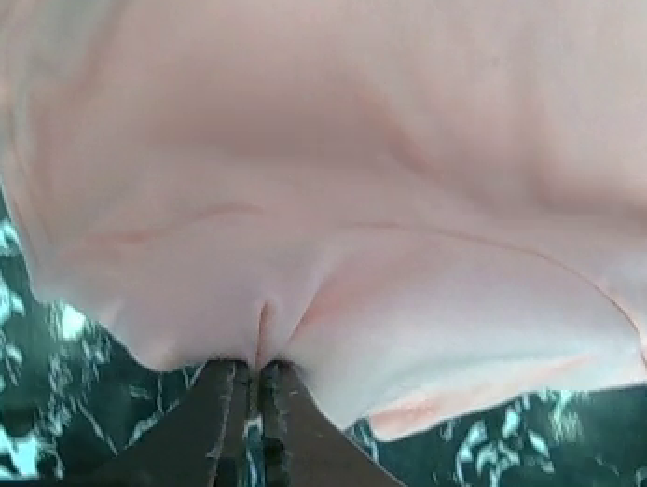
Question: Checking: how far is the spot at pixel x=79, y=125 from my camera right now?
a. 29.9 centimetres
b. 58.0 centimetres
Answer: a

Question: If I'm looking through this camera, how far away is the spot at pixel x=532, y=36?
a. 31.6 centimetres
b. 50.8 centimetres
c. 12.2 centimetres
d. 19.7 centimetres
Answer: a

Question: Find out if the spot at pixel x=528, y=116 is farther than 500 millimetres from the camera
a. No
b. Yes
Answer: a

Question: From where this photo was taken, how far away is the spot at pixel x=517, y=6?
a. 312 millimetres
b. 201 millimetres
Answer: a

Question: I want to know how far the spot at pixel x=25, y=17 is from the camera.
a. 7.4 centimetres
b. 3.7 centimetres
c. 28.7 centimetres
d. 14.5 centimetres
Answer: c

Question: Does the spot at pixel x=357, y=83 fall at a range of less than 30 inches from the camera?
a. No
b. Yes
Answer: b

